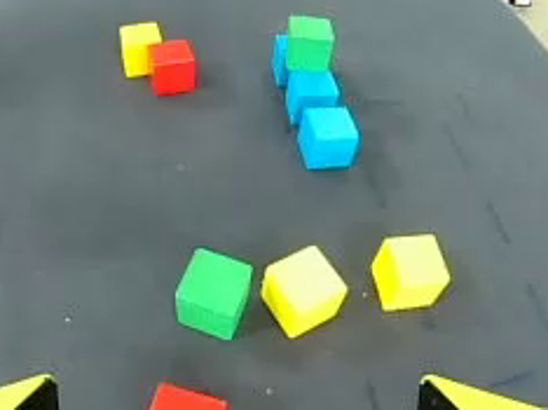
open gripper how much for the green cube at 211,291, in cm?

3.2 cm

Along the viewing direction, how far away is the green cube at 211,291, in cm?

23.2 cm

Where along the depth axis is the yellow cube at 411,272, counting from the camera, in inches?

9.8 in

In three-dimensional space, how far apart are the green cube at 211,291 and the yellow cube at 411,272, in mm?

103 mm

